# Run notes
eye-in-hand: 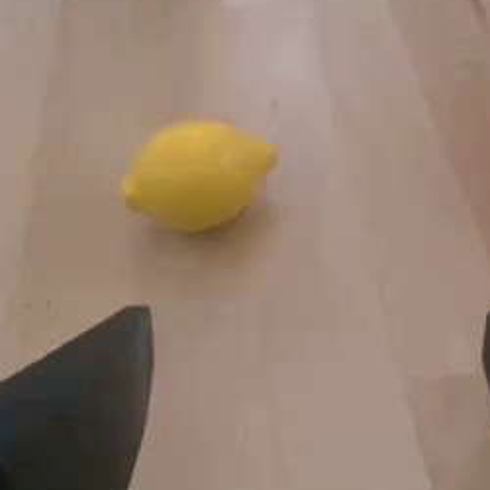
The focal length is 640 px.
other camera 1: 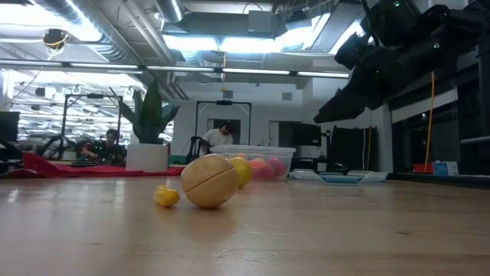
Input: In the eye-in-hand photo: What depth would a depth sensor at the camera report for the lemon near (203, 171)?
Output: Roughly 24.0 centimetres.
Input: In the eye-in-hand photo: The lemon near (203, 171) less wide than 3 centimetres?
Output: No.
